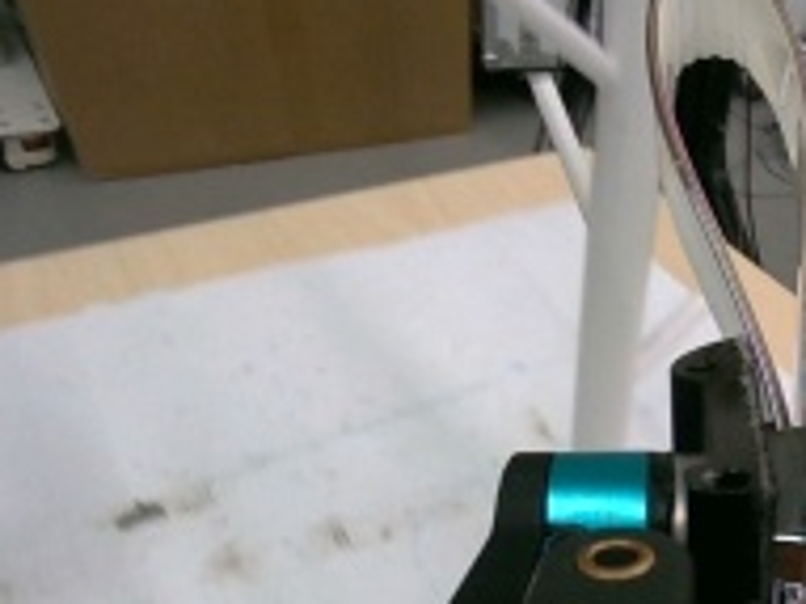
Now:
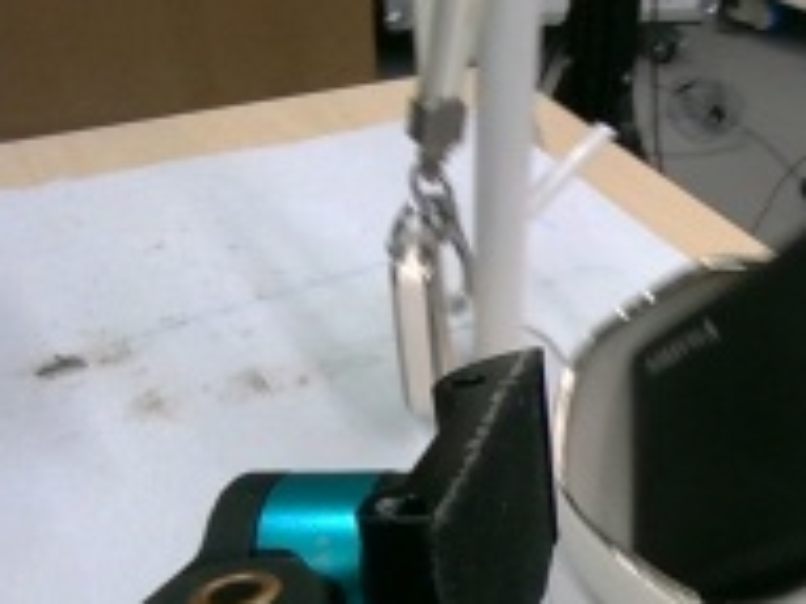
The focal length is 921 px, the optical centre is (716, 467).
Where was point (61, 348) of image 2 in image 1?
[142, 493]
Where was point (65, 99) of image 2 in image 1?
[176, 139]
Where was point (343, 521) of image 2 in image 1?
on the gripper
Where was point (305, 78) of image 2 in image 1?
[403, 117]
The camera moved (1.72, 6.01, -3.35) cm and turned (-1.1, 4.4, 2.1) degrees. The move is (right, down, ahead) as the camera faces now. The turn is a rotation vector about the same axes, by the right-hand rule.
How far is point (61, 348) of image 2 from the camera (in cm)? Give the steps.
In image 1: (142, 493)
Lens distortion: small
Corrected for the turn = (142, 493) rotated by (1.1, -4.4, -2.1) degrees = (40, 500)
Parallax in y = 500 - 348 = 152 px
Pixels from centre = 500 - 467 = 33 px
Depth = (focal length · move down - pixels from centre · move ahead) / parallax = (921 · 6.01 - 33 · (-3.35)) / 152 = (5535.21 - (-110.55)) / 152 = 5645.76 / 152 = 37.1 cm
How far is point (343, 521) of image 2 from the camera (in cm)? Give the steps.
In image 1: it moves with the camera, so can't triangulate
Depth ≈ 8.1 cm
